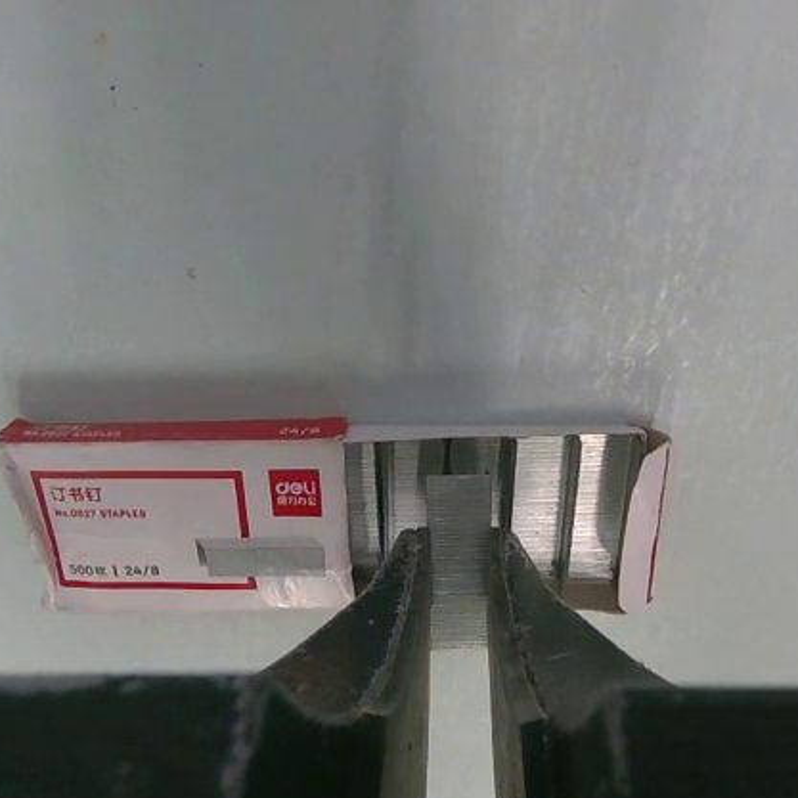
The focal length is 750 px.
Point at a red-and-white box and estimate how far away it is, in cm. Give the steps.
Position in the image: (167, 515)
Opposite edges: (26, 515), (345, 513)
Size in pixels = sqrt((345 - 26)**2 + (515 - 513)**2) = 319 px
True size ~ 6.4 cm
Depth = focal length * true size / size in pixels = 750 * 6.4 / 319 = 15.0 cm
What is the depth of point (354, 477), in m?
0.147
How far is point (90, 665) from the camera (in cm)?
17.5
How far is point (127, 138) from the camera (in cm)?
13.2
